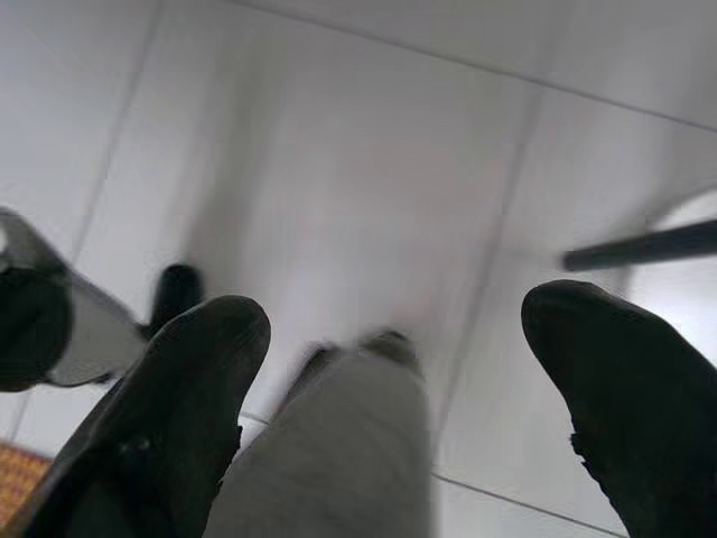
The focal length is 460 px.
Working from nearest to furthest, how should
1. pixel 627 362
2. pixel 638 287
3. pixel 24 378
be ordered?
pixel 627 362 < pixel 24 378 < pixel 638 287

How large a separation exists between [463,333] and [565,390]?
22.47 inches

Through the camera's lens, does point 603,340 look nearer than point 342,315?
Yes

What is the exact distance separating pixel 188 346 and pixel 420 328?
58.3cm

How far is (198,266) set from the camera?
62.5 cm

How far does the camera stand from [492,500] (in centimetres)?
62.3

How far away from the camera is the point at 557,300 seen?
3.55 inches

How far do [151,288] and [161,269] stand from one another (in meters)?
0.03

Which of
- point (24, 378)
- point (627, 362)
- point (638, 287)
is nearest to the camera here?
point (627, 362)

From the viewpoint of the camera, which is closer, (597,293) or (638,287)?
(597,293)

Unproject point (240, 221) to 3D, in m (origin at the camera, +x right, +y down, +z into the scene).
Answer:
(-0.166, -0.059, 0.637)

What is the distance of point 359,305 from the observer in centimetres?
63.8

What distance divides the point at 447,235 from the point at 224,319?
58.8 centimetres

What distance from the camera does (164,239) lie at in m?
0.63

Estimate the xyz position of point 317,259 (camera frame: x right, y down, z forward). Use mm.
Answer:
(-58, -6, 641)

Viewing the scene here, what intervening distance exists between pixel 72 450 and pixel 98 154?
685 mm

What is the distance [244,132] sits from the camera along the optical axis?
648mm

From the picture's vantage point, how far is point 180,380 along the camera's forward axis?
0.221 feet

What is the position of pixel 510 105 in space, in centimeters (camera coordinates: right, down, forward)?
(22.4, -23.2, 66.9)

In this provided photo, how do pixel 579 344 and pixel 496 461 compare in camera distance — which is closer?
pixel 579 344

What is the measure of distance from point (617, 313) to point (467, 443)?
1.981 ft

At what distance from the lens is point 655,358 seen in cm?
6.8

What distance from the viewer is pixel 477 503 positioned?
62.0 cm
